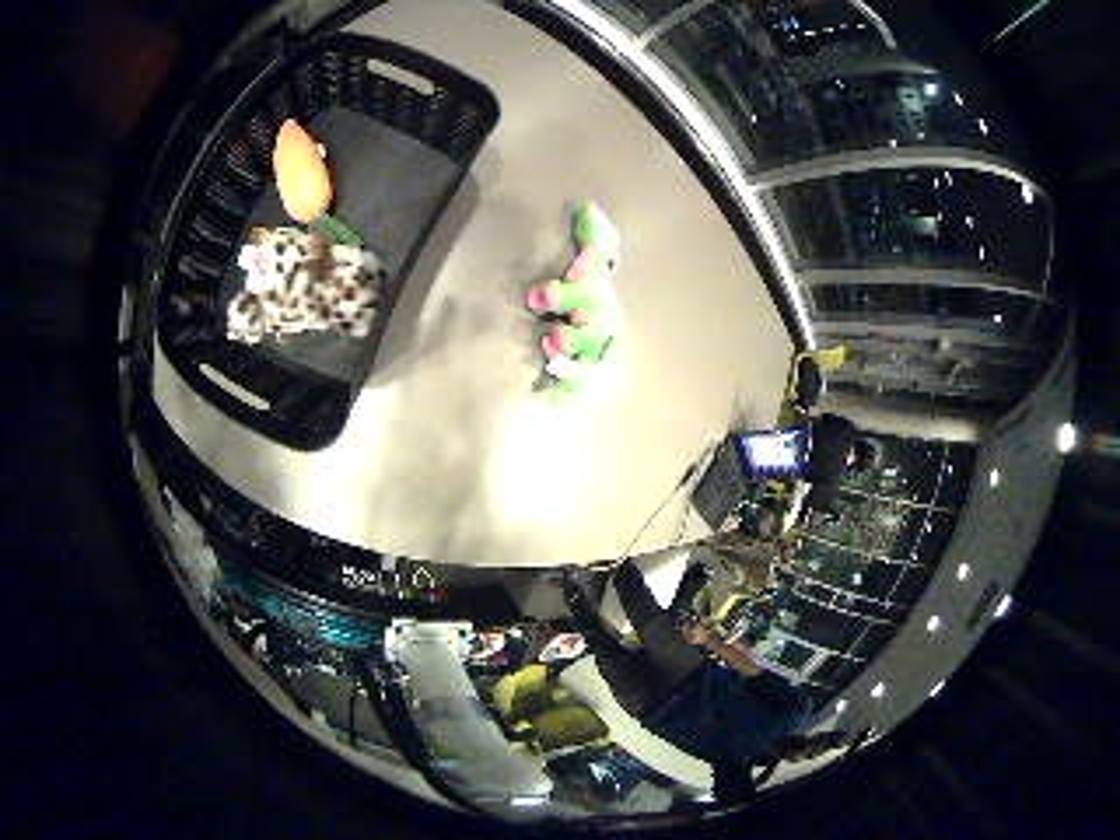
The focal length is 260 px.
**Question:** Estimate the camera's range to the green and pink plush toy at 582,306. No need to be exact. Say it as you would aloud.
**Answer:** Three hundred forty-eight millimetres

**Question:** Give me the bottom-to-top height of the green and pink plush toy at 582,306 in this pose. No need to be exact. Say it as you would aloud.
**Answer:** Seventy-two millimetres

